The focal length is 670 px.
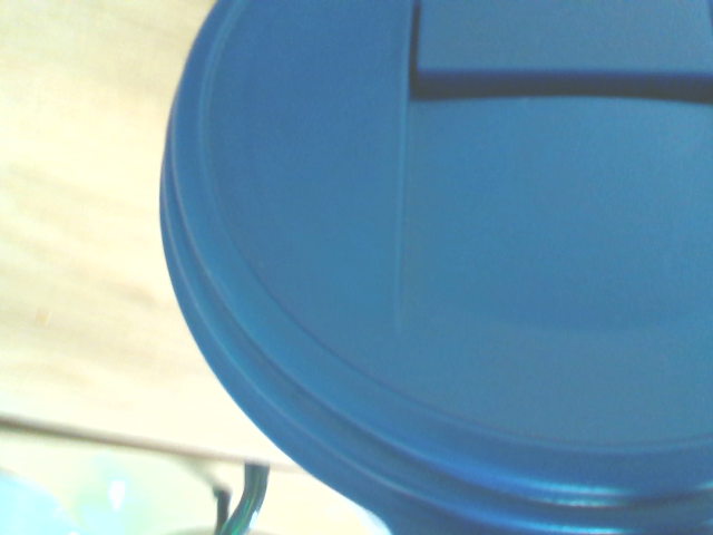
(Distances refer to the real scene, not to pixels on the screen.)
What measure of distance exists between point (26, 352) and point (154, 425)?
88mm

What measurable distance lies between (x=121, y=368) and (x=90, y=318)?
1.49 inches

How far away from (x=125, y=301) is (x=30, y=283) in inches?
1.92

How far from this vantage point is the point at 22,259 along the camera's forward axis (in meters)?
0.359

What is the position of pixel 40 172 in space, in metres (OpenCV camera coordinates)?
(-0.158, -0.044, 0.340)

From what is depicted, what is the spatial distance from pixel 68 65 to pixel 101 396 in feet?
0.640

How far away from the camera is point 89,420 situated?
415 millimetres

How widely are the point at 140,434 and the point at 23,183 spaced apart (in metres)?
0.173

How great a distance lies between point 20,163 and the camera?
0.336 m

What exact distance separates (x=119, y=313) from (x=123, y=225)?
55 millimetres

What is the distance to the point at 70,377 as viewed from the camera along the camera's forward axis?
0.398 metres

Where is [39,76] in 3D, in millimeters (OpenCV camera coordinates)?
(-149, -87, 319)

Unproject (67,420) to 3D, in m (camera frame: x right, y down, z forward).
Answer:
(-0.176, 0.097, 0.412)

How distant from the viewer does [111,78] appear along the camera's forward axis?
32.4cm

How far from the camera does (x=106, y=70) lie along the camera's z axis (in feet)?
1.056

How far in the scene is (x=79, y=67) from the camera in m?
0.320

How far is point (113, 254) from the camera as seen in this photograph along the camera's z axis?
36.4cm

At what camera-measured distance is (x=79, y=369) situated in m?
0.396

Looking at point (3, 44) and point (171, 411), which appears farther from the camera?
point (171, 411)
